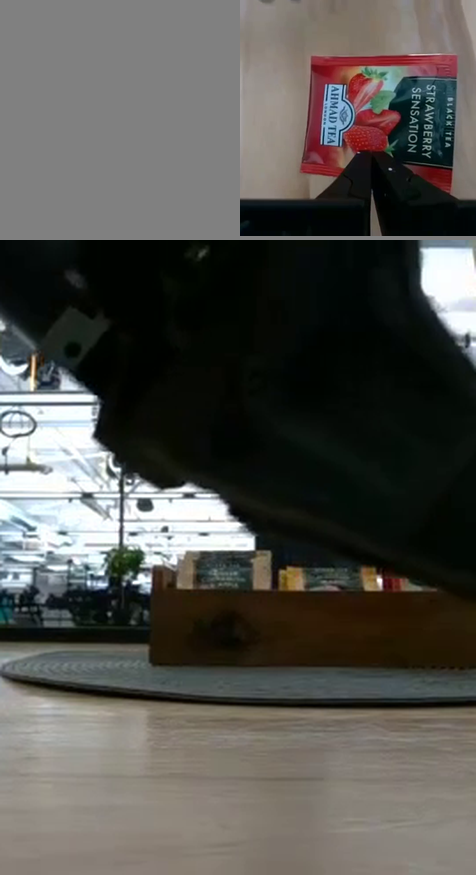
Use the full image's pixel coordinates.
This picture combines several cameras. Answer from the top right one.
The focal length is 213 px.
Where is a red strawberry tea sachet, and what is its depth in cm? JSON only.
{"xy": [378, 111], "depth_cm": 10.0}
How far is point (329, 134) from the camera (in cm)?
10.4
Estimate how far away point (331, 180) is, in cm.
10.2
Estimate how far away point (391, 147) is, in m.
0.096
